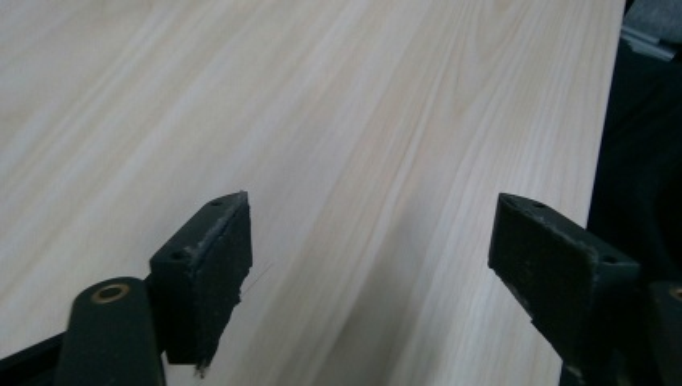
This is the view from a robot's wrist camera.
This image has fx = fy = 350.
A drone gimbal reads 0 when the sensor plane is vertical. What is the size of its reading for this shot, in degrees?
Approx. 66°.
